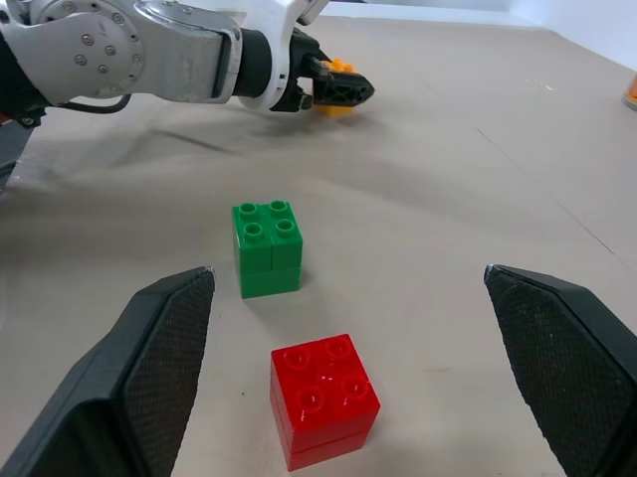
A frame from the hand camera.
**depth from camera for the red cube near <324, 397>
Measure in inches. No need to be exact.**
5 inches

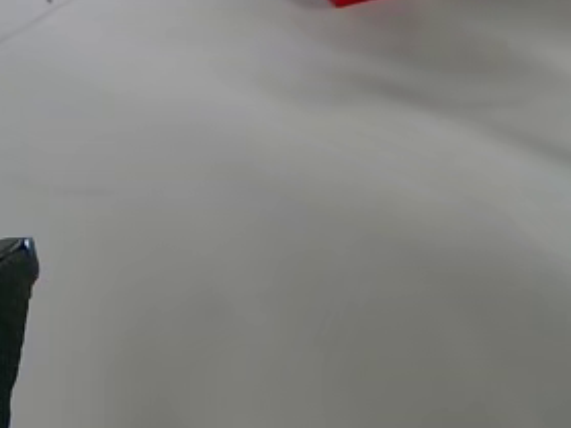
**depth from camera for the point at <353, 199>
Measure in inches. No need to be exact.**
8 inches

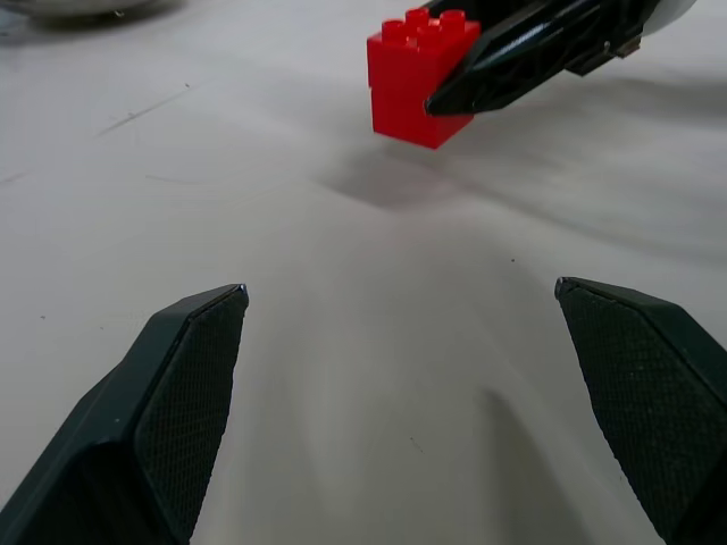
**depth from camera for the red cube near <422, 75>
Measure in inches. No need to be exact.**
6 inches

